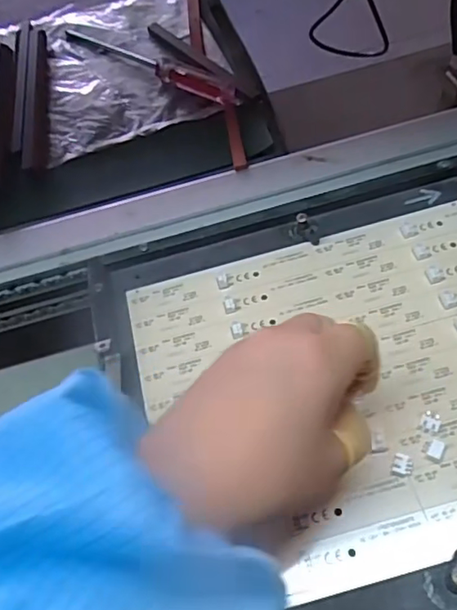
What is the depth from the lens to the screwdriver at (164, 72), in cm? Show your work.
Edges: (66, 30), (243, 100)
Actual size across the view ≈ 17.7 cm
Apparent size = √((243 - 66)² + (100 - 30)²) = 190 px
Focal length ≈ 550 px
Distance = focal length × actual size / apparent size = 550 × 17.7 / 190 = 51.2 cm
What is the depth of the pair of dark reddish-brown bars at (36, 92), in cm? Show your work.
Edges: (35, 29), (34, 171)
Actual size across the view ≈ 13.4 cm
Apparent size = √((35 - 34)² + (171 - 29)²) = 142 px
Distance = focal length × actual size / apparent size = 550 × 13.4 / 142 = 51.9 cm
